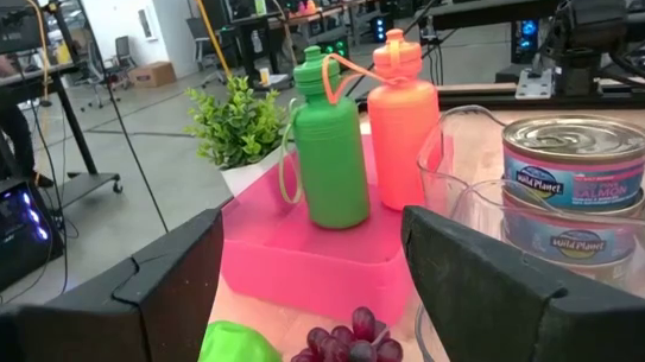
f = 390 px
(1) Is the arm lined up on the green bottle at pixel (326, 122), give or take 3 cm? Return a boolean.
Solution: false
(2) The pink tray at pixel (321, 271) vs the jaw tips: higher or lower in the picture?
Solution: lower
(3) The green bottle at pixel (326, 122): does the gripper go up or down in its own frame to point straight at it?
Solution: down
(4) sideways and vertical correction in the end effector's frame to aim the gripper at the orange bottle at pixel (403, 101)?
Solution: 11.7 cm right and 2.8 cm down
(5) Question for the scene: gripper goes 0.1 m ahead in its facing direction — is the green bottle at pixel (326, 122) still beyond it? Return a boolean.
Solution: true
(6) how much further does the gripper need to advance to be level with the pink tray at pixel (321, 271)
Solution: about 14.9 cm
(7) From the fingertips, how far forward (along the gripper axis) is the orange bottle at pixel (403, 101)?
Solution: about 28.3 cm
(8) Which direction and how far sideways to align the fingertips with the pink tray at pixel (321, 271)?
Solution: 2.5 cm right
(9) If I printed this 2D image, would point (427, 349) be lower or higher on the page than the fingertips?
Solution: lower
